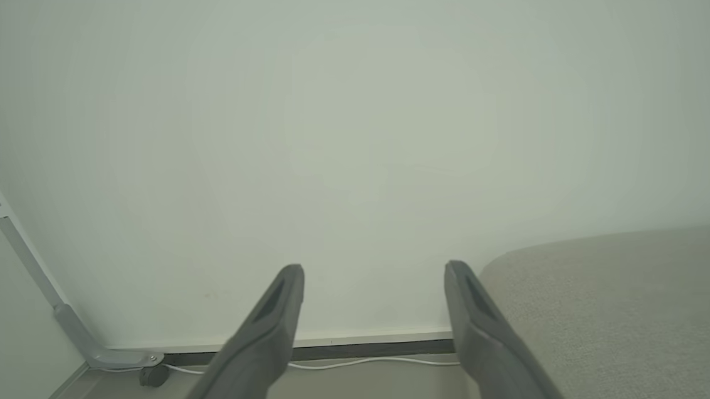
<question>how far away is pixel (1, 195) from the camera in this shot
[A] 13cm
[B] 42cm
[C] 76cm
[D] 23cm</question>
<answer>C</answer>
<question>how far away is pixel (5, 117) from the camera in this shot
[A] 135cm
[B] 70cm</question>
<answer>B</answer>
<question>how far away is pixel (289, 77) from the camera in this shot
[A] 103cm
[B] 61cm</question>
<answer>B</answer>
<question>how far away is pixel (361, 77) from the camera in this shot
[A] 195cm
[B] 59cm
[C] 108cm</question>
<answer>B</answer>
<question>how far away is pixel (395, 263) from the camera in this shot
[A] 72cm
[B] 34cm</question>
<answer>A</answer>
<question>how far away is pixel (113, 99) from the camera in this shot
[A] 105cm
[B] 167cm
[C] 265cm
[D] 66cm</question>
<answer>D</answer>
